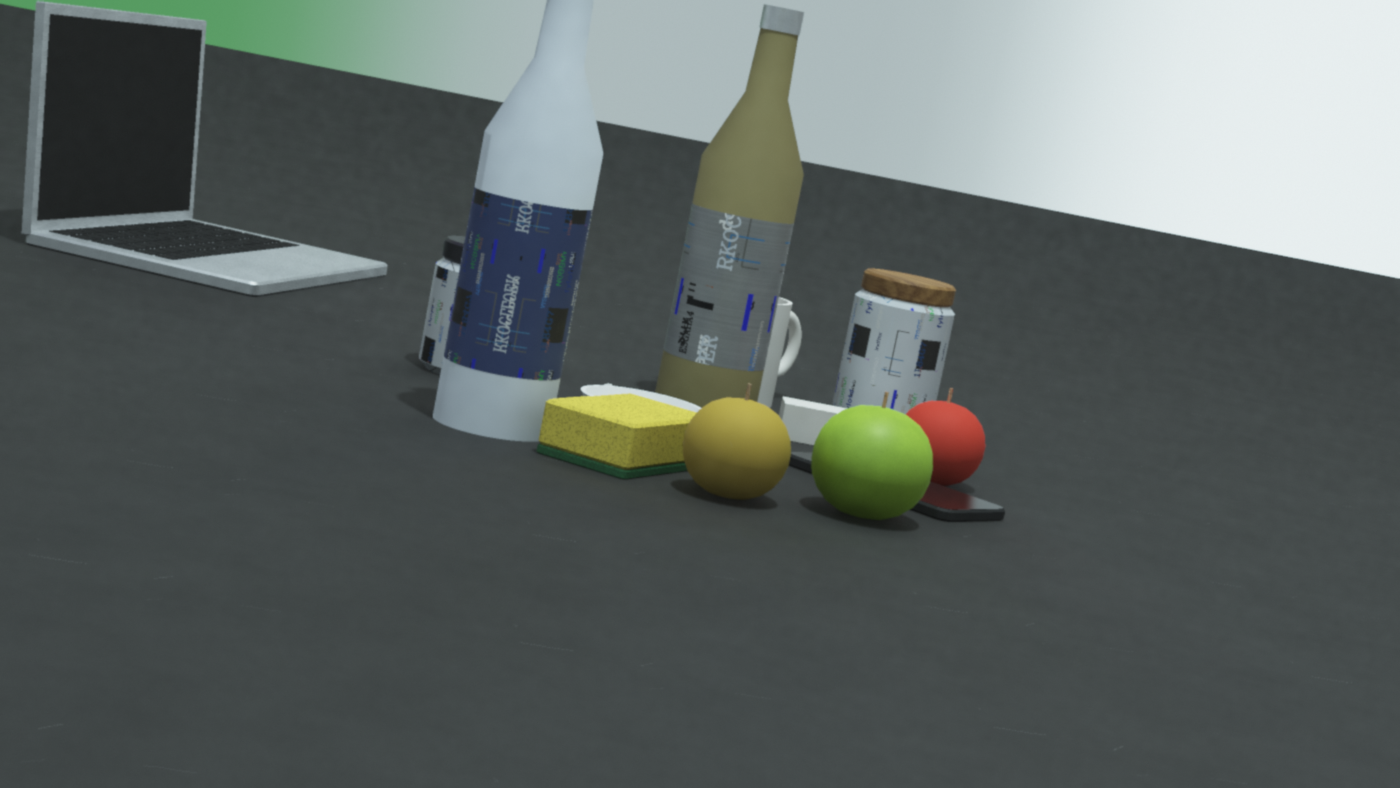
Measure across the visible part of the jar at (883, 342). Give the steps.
True size ≈ 7.4 cm
Opposite edges: (847, 335), (945, 355)
Apparent size = √((945 - 847)² + (355 - 335)²) = 100 px
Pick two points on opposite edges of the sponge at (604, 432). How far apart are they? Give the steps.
True size ≈ 9.0 cm
Opposite edges: (542, 420), (682, 447)
Apparent size = √((682 - 542)² + (447 - 420)²) = 143 px
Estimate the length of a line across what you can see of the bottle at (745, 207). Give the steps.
True size ≈ 7.5 cm
Opposite edges: (693, 197), (794, 218)
Apparent size = √((794 - 693)² + (218 - 197)²) = 103 px
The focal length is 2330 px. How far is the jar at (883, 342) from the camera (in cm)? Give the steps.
Distance from the camera = focal length · true size / apparent size = 2330 · 7.4 / 100 = 172.4 cm
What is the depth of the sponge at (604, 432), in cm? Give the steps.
Distance from the camera = focal length · true size / apparent size = 2330 · 9.0 / 143 = 146.6 cm
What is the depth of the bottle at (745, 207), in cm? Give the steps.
Distance from the camera = focal length · true size / apparent size = 2330 · 7.5 / 103 = 169.7 cm
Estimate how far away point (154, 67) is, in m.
2.061
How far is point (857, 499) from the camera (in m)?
1.417
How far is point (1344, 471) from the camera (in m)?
2.113
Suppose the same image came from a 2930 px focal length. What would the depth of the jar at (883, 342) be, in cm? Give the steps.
Distance from the camera = focal length · true size / apparent size = 2930 · 7.4 / 100 = 216.8 cm
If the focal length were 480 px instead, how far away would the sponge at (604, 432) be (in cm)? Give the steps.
Distance from the camera = focal length · true size / apparent size = 480 · 9.0 / 143 = 30.2 cm
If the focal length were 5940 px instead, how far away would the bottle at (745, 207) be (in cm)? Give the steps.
Distance from the camera = focal length · true size / apparent size = 5940 · 7.5 / 103 = 432.5 cm
